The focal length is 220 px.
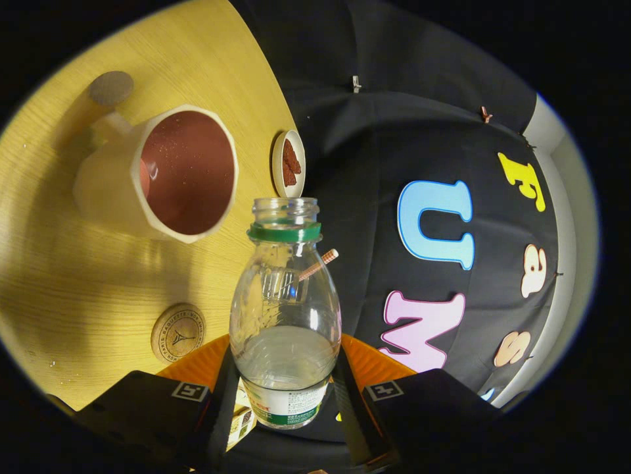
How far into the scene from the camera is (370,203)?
2.246ft

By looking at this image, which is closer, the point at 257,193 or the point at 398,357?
the point at 257,193

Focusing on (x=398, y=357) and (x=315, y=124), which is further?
(x=315, y=124)

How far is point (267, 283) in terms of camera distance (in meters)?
0.09

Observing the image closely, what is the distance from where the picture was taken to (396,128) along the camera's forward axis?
2.511ft

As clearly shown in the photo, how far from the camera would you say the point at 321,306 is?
9.7cm

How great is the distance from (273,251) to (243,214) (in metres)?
0.34

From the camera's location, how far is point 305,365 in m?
0.09

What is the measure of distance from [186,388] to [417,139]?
0.99 m

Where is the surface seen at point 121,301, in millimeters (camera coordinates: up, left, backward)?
(-74, 195, -143)

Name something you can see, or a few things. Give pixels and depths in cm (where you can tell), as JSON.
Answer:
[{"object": "coaster", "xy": [177, 333], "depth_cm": 21.8}, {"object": "cup", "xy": [163, 175]}, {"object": "uncapped bottle", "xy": [286, 309], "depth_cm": 9.1}, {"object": "wooden bench", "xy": [58, 276]}]

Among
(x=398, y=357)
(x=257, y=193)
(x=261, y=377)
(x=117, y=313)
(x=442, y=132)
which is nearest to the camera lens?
(x=261, y=377)

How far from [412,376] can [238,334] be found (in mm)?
89

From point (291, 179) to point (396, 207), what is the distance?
35.0 centimetres

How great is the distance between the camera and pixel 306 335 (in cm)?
9.2

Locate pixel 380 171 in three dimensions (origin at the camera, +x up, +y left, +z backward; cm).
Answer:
(26.5, -23.5, -71.3)

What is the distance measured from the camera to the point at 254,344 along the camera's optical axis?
9.0 cm

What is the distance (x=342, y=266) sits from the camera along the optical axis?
0.64 metres
